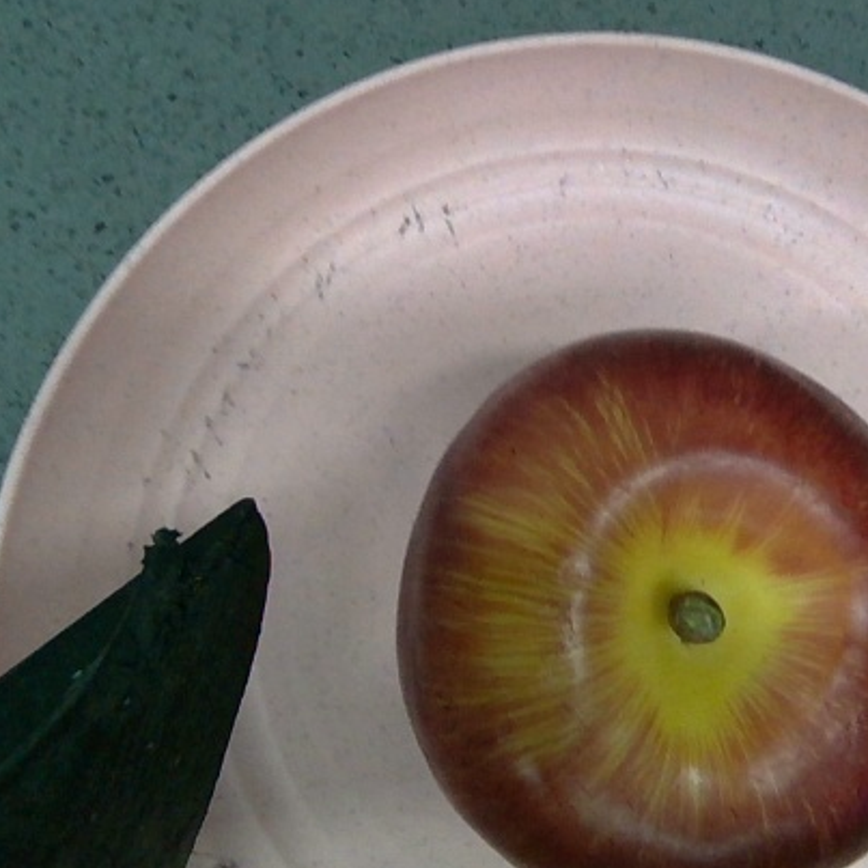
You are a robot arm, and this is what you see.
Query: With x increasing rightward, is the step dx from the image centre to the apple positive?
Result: yes
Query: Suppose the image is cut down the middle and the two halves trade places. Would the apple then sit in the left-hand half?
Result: yes
